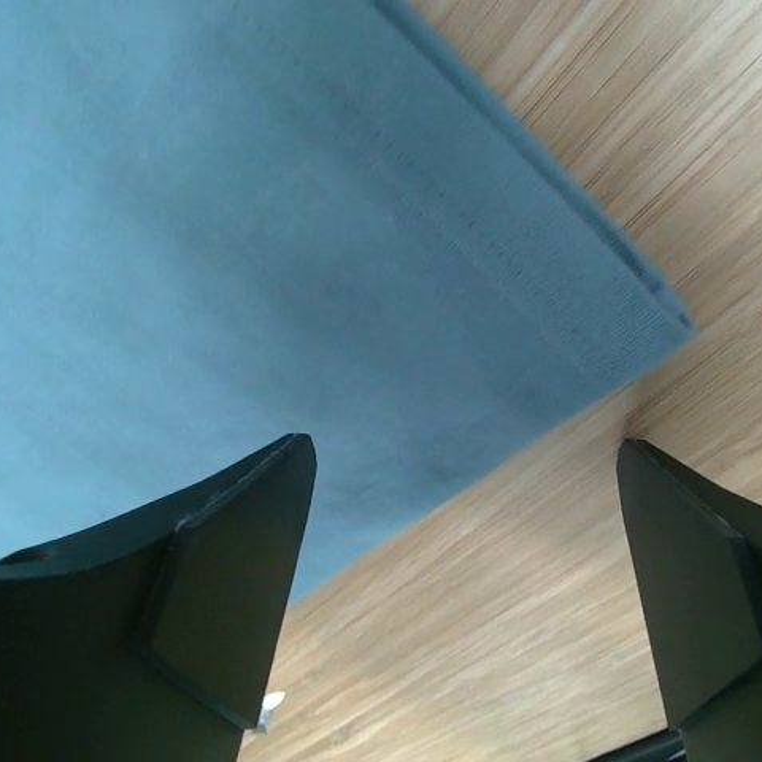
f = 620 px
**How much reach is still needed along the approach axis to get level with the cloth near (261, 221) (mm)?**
32 millimetres

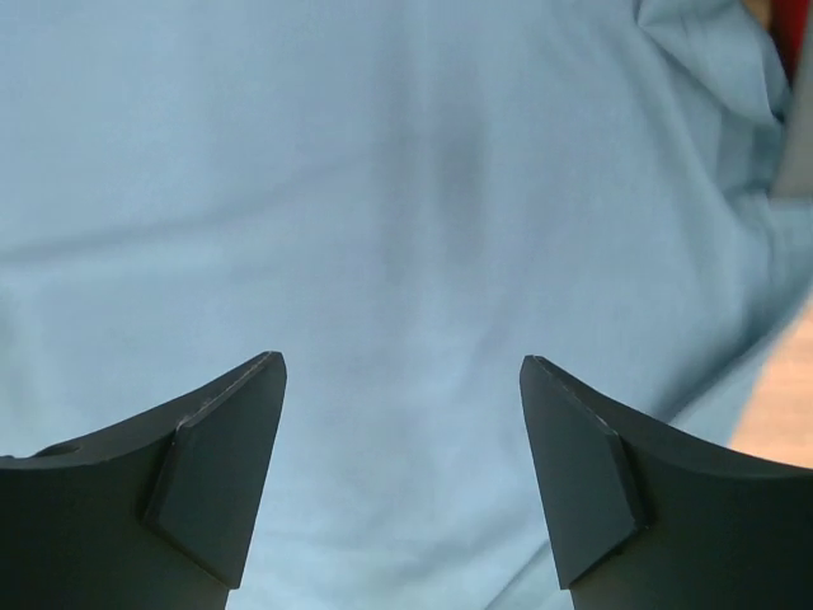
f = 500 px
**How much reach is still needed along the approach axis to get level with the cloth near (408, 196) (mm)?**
134 millimetres

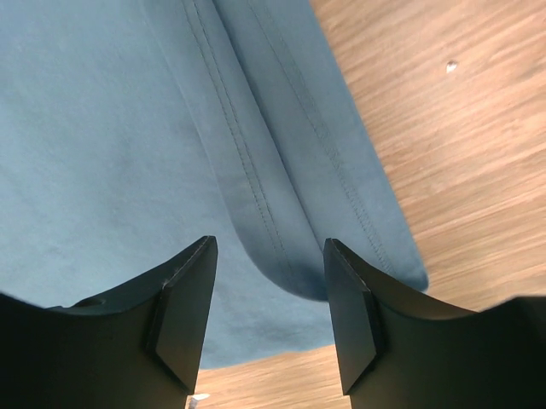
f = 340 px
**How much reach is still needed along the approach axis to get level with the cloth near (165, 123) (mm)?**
60 millimetres

